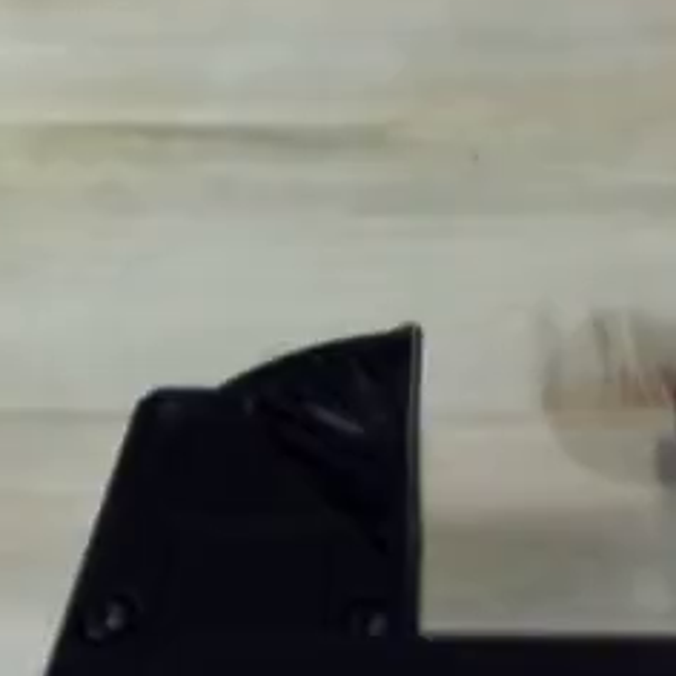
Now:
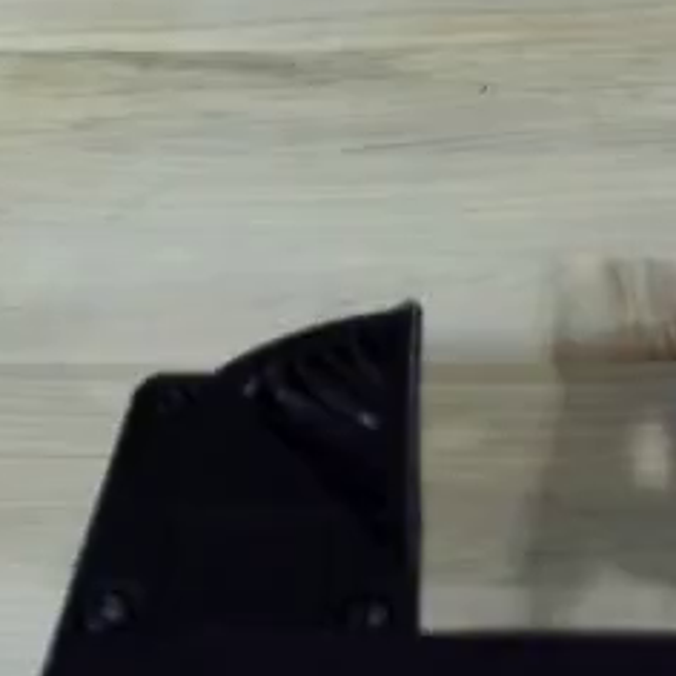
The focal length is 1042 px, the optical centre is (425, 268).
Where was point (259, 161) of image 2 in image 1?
[264, 222]
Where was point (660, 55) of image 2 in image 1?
[637, 127]
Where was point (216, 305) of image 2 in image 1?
[221, 354]
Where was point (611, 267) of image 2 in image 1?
[597, 319]
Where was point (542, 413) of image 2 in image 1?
[533, 457]
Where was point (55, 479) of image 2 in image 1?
[60, 522]
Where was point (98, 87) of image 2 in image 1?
[116, 155]
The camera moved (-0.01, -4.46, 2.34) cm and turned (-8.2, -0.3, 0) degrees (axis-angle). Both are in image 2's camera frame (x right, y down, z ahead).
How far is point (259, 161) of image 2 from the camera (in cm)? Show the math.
Match in image 1: (264, 222)
Lens distortion: small
With the camera's turn undone = (264, 222) rotated by (8.2, 0.3, 0) degrees = (267, 71)
Parallax in y = 71 - 161 = -90 px
Pixels from centre = 71 - 268 = -197 px
Depth = (focal length * move down - pixels from centre * move ahead) / parallax = (1042 * (-4.46) - (-197) * 2.34) / (-90) = (-4647.32 - (-460.98)) / (-90) = -4186.34 / (-90) = 46.5 cm
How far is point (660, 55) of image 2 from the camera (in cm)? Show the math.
Match in image 1: (637, 127)
Lens distortion: small
With the camera's turn undone = (637, 127) rotated by (8.2, 0.3, 0) degrees = (649, -29)
Parallax in y = -29 - 55 = -84 px
Pixels from centre = -29 - 268 = -297 px
Depth = (focal length * move down - pixels from centre * move ahead) / parallax = (1042 * (-4.46) - (-297) * 2.34) / (-84) = (-4647.32 - (-694.98)) / (-84) = -3952.34 / (-84) = 47.1 cm
